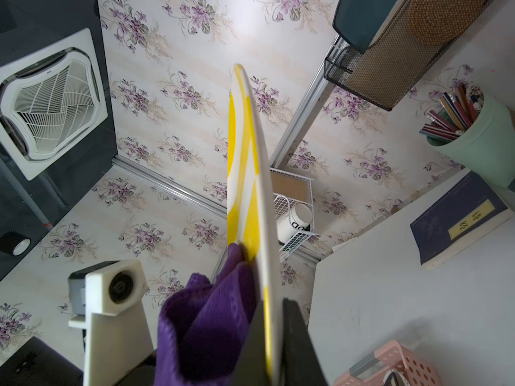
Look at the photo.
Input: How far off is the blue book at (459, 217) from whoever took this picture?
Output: Around 19.3 inches.
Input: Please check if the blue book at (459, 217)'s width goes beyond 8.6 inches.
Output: No.
